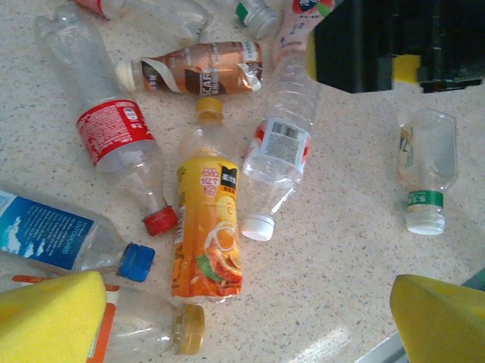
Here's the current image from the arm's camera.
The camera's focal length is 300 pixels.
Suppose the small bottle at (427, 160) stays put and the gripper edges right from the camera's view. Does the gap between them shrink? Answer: yes
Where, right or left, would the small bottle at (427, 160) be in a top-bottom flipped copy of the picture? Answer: right
